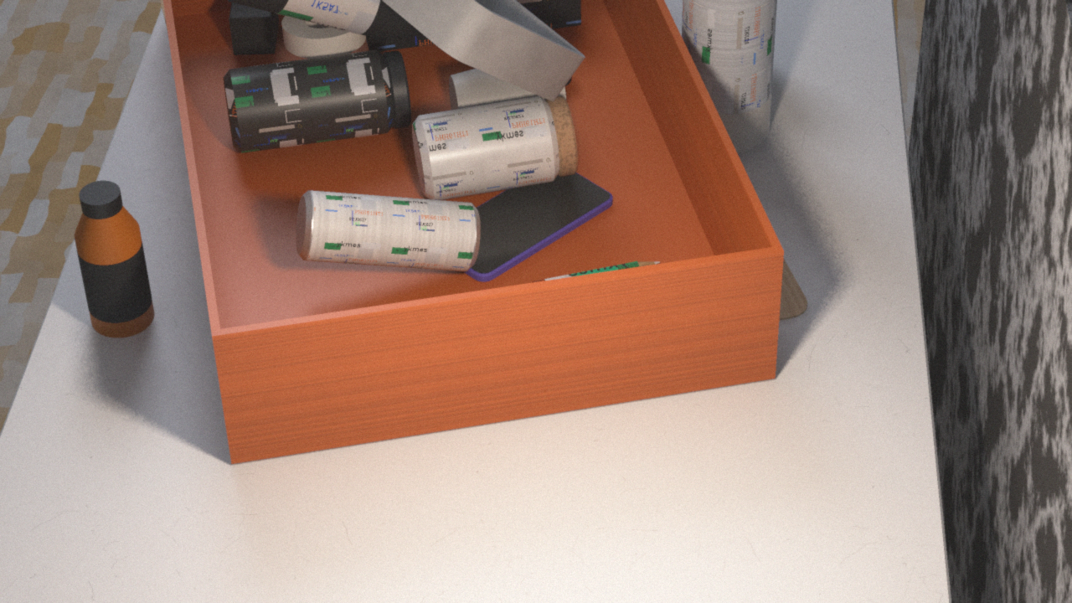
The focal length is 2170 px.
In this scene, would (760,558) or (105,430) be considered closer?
(760,558)

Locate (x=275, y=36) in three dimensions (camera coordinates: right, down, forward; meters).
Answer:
(-0.233, -0.236, 1.938)

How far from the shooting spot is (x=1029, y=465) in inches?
56.82

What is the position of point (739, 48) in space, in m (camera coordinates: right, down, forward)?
(0.164, -0.203, 1.745)

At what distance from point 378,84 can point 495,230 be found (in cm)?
17.1

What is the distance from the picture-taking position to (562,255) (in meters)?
1.707

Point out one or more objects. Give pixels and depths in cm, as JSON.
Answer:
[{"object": "phone", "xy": [533, 221], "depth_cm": 172.8}]

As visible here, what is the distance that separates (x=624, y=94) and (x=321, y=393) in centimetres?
49.0

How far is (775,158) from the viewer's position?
5.931ft

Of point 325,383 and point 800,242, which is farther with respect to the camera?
point 800,242

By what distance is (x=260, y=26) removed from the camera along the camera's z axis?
1914 mm

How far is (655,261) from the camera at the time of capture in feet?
5.538

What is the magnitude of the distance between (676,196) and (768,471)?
31.8 centimetres

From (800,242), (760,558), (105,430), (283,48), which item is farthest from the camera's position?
(283,48)

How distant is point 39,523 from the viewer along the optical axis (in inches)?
59.06

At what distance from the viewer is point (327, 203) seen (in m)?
1.624

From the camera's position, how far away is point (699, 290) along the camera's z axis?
152.6 cm

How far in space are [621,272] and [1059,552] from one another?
363 mm
